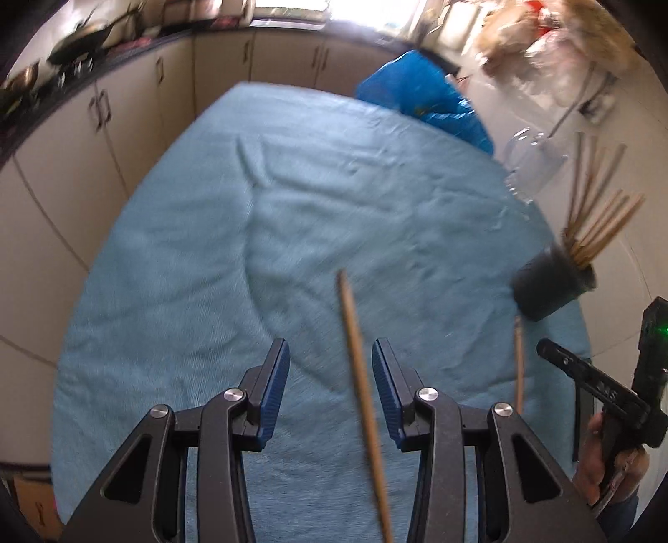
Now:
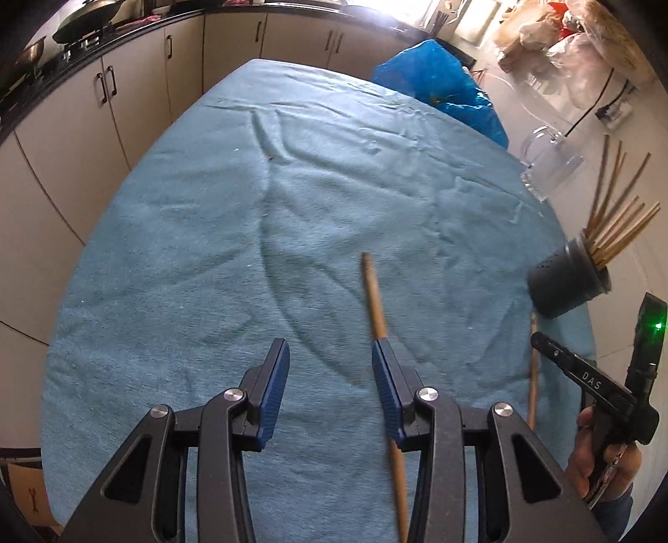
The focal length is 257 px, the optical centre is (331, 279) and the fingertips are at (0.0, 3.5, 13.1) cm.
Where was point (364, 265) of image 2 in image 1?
[340, 282]
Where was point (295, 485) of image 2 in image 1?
[280, 482]
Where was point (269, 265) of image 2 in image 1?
[253, 284]
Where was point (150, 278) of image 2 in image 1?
[149, 300]
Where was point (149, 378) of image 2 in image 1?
[150, 387]
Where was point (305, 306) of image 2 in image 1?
[286, 321]
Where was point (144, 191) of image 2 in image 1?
[141, 220]
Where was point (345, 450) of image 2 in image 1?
[325, 450]
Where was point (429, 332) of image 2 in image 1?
[406, 341]
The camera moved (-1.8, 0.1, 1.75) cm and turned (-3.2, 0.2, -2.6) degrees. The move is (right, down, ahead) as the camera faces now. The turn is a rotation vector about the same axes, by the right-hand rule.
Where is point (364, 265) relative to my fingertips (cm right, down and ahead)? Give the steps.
Same point in image 1: (340, 282)
Lens distortion: small
Corrected for the turn = (340, 282) rotated by (3.2, -0.2, 2.6) degrees = (339, 268)
Shift in x = 339 - 364 = -25 px
Pixels from centre = 339 - 331 = 8 px
Depth = (focal length · move right - pixels from centre · move ahead) / shift = (257 · (-1.8) - 8 · 1.75) / (-25) = (-462.6 - 14) / (-25) = -476.6 / (-25) = 19.1 cm
Right of the camera = (x - centre x) · depth / focal length = (364 - 331) · 19.1 / 257 = 2.5 cm
Down from the camera = (y - centre y) · depth / focal length = (265 - 279) · 19.1 / 257 = -1.0 cm
Offset = (right, down, depth) - fingertips = (2.5, -1.0, 19.1) - (0.0, 3.5, 13.1) = (2.5, -4.5, 6.0) cm
Is that point where the fingertips would close? no
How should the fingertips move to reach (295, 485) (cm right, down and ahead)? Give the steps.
Same point in image 1: (280, 482)
Lens distortion: too large to triangulate
Estimated depth ≈ 11.5 cm
Right of the camera ≈ -2.1 cm
Down from the camera ≈ 12.2 cm
Offset = (right, down, depth) - fingertips = (-2.1, 12.2, 11.5) - (0.0, 3.5, 13.1) = (-2.1, 8.7, -1.6) cm
Is that point where the fingertips would close? no
